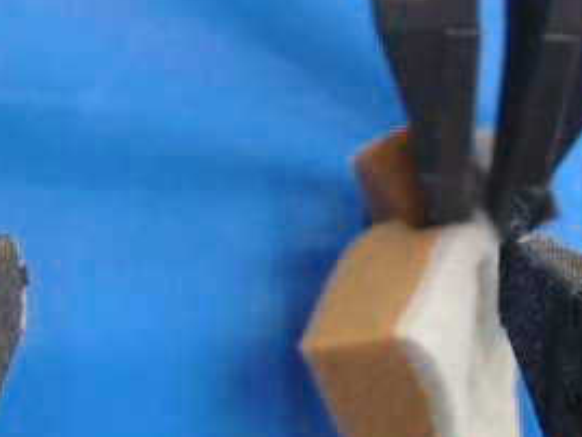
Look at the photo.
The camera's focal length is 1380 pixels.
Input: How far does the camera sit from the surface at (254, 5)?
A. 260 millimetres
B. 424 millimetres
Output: B
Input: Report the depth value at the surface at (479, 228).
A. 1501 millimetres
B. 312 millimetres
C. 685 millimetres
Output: B
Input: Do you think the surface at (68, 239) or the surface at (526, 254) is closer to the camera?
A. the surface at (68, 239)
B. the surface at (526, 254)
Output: B
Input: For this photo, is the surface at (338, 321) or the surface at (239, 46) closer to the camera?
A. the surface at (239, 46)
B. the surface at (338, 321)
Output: B
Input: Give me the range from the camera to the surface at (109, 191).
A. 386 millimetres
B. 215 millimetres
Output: A
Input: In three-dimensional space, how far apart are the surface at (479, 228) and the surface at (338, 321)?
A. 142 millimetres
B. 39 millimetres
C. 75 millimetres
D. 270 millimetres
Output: B
